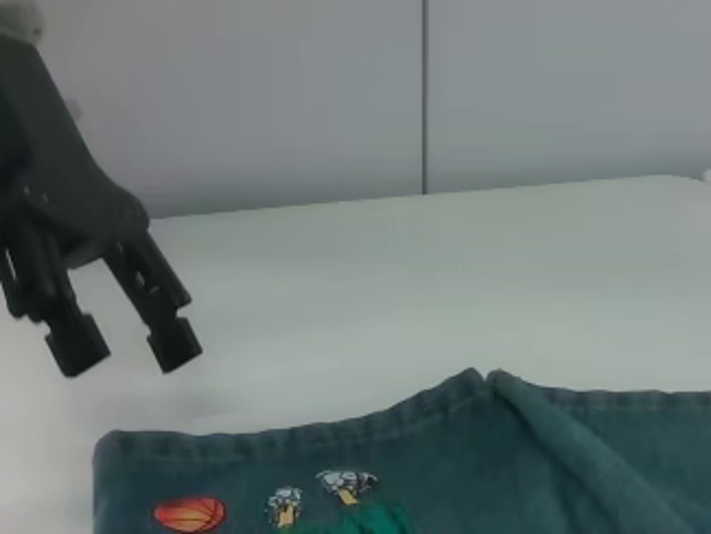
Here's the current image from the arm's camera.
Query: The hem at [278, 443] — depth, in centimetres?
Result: 57.7 centimeters
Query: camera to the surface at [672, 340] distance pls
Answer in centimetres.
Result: 66.6 centimeters
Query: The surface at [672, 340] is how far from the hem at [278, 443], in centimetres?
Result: 21.8 centimeters
